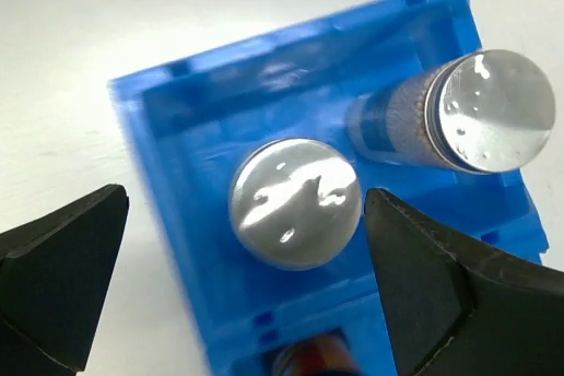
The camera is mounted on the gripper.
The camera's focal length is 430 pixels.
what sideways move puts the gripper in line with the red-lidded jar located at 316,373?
Around 1.5in right.

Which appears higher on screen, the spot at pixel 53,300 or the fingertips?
The fingertips are higher in the 2D image.

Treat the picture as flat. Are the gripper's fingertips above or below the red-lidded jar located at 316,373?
In the picture, the gripper's fingertips are above the red-lidded jar located at 316,373.

